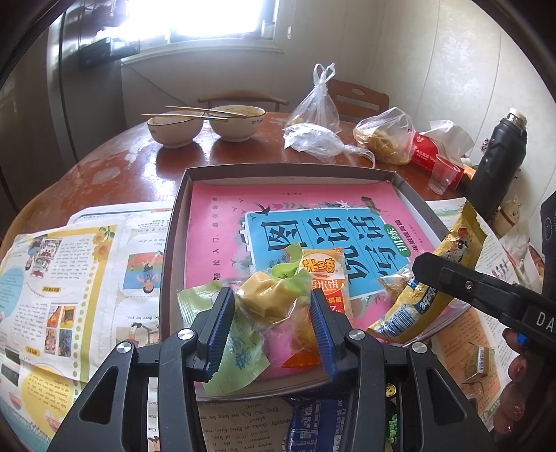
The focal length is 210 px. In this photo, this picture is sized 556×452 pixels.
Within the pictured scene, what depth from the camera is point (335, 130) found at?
0.425m

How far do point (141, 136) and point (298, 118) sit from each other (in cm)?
37.6

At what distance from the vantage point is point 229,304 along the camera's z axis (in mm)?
106

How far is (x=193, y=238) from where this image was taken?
0.620 ft

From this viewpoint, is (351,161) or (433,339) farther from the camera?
(351,161)

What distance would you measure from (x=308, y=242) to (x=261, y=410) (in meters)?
0.154

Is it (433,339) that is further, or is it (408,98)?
(408,98)

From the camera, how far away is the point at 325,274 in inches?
6.08

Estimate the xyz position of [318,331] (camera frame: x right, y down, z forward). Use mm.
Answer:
(21, 44, 94)

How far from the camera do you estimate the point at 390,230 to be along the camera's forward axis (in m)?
0.235

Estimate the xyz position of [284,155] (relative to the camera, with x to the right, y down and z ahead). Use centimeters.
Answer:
(1.9, -14.9, 36.8)

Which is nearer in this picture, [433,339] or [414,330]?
[414,330]

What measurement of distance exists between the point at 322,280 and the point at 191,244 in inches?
4.62

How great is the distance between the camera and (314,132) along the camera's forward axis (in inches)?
13.05

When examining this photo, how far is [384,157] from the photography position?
402mm

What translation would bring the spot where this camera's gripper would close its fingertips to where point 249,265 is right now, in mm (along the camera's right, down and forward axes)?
(-21, -12, 51)

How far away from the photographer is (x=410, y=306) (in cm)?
11.4

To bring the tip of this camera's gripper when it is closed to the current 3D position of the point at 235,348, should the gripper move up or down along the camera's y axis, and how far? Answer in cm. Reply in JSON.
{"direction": "down", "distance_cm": 2.6}

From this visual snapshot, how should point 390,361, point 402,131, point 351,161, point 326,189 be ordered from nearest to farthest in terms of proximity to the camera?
point 390,361
point 326,189
point 351,161
point 402,131

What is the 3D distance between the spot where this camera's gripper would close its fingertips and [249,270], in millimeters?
52

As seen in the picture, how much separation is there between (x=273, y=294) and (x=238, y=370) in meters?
0.048

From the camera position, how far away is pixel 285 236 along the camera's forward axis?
20.9 centimetres

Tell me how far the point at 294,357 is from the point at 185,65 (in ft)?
4.271

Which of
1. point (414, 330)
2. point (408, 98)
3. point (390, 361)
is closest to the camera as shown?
point (390, 361)

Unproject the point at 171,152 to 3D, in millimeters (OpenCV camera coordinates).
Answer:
(-188, -158, 342)

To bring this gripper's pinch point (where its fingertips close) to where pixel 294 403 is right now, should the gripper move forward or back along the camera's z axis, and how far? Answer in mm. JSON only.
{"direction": "back", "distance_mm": 30}

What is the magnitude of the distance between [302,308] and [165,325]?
0.274 feet
